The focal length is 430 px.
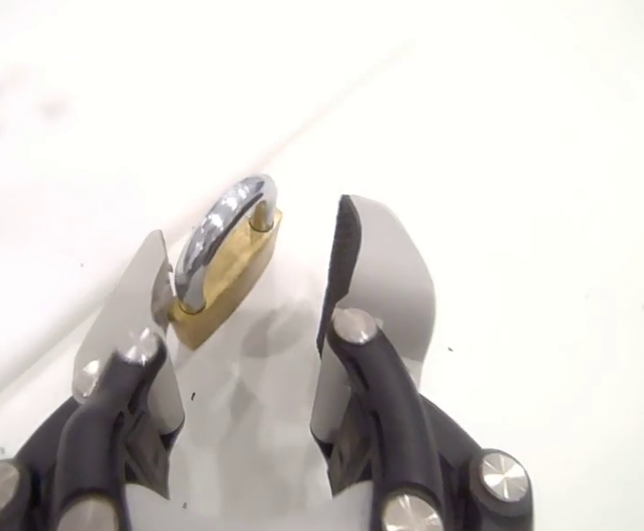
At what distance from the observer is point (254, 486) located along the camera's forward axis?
0.134 m

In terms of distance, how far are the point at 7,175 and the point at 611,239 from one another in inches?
9.80

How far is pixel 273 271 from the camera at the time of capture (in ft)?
0.522

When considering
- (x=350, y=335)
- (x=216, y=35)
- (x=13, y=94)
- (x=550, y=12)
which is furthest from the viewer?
(x=550, y=12)

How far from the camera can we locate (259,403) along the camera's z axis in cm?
14.2

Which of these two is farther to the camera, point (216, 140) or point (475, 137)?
point (475, 137)

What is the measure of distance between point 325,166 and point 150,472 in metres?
0.134

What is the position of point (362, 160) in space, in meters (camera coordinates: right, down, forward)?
(0.017, -0.044, 0.184)

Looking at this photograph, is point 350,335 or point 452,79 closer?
point 350,335

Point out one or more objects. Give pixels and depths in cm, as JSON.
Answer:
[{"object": "brass padlock", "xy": [229, 281], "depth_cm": 12.5}]

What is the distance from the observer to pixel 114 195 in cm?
15.5

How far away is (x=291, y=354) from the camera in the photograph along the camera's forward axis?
0.150 metres

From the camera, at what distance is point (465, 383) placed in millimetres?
158

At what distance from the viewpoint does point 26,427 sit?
123 mm

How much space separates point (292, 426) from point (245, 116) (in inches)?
4.93

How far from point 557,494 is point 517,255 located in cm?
8.5

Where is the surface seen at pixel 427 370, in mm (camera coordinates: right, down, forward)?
(37, 37, 157)

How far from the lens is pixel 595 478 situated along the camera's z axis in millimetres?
155
